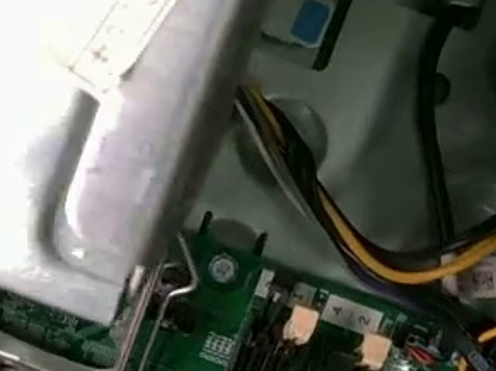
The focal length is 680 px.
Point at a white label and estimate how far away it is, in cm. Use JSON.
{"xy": [343, 312], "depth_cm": 19.6}
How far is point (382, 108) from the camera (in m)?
0.203
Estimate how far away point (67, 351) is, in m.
0.197
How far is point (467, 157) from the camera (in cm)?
20.4
